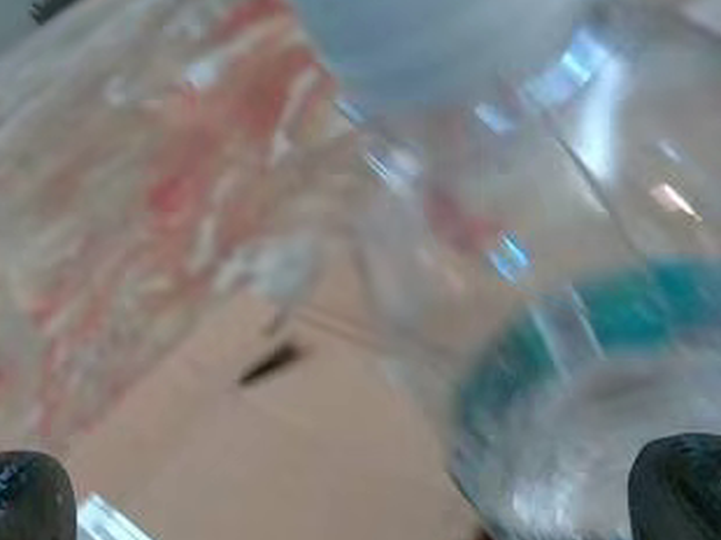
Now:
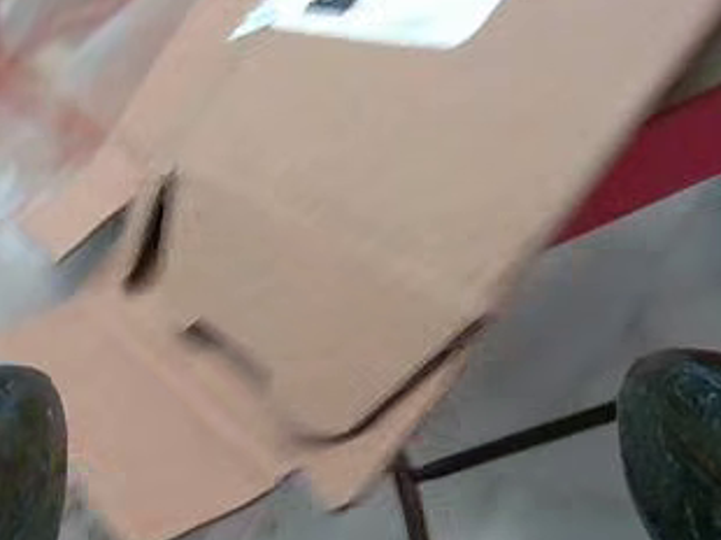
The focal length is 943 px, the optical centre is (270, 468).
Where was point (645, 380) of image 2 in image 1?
on the gripper
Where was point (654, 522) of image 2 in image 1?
on the gripper
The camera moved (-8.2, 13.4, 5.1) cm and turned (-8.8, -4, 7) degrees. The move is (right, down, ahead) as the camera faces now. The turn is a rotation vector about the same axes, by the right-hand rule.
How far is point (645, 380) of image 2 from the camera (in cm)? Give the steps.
Match in image 1: it moves with the camera, so can't triangulate
Depth ~ 9.3 cm
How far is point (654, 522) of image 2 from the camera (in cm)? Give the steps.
Match in image 1: it moves with the camera, so can't triangulate
Depth ~ 9.3 cm
